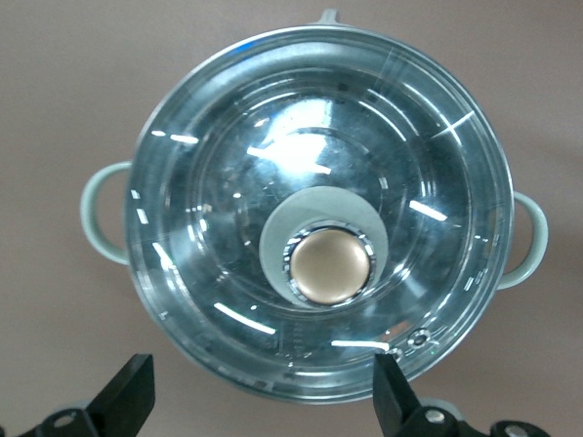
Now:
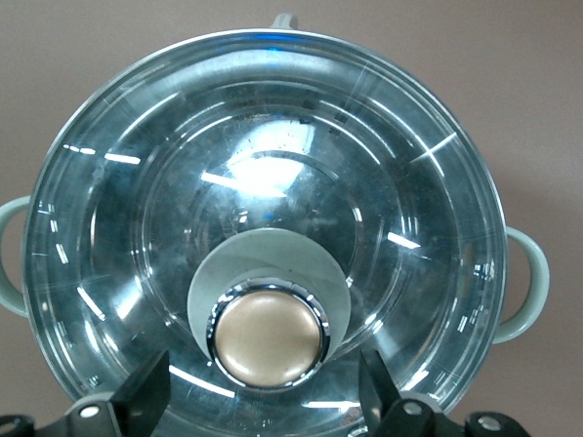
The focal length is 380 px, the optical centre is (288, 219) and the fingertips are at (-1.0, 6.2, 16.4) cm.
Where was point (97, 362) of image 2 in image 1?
[172, 299]
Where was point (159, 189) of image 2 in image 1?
[212, 163]
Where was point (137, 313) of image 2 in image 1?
[199, 264]
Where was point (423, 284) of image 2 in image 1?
[440, 241]
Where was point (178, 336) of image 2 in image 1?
[228, 285]
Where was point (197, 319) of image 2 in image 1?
[270, 257]
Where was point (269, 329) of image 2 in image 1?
[330, 259]
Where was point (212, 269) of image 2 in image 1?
[281, 218]
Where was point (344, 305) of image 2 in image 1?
[382, 248]
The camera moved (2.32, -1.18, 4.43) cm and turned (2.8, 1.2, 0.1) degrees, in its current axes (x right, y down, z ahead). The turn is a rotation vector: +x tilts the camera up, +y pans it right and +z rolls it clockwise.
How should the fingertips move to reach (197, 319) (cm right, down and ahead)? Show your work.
Match in image 1: (270, 257)
Lens distortion: small
Without the rotation = (270, 257) rotated by (-2.8, -1.2, -0.1) degrees = (262, 276)
Parallax in x = 262 - 197 = 65 px
Pixels from centre = 262 - 288 = -26 px
Depth = (focal length * move right - pixels from centre * move ahead) / parallax = (380 * 2.32 - (-26) * 4.43) / 65 = (881.6 - (-115.18)) / 65 = 996.78 / 65 = 15.3 cm
Right of the camera = (x - centre x) * depth / focal length = (197 - 288) * 15.3 / 380 = -3.7 cm
Down from the camera = (y - centre y) * depth / focal length = (319 - 219) * 15.3 / 380 = 4.0 cm
Offset = (right, down, depth) - fingertips = (-3.7, 4.0, 15.3) - (-1.0, 6.2, 16.4) = (-2.7, -2.2, -1.1) cm
Between the fingers? no
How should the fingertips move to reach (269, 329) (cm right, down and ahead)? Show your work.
Match in image 1: (330, 259)
Lens distortion: small
Without the rotation = (330, 259) rotated by (-2.8, -1.2, -0.1) degrees = (322, 278)
Parallax in x = 322 - 269 = 53 px
Pixels from centre = 322 - 288 = 34 px
Depth = (focal length * move right - pixels from centre * move ahead) / parallax = (380 * 2.32 - 34 * 4.43) / 53 = (881.6 - 150.62) / 53 = 730.98 / 53 = 13.8 cm
Right of the camera = (x - centre x) * depth / focal length = (269 - 288) * 13.8 / 380 = -0.7 cm
Down from the camera = (y - centre y) * depth / focal length = (329 - 219) * 13.8 / 380 = 4.0 cm
Offset = (right, down, depth) - fingertips = (-0.7, 4.0, 13.8) - (-1.0, 6.2, 16.4) = (0.3, -2.2, -2.6) cm
Between the fingers? no
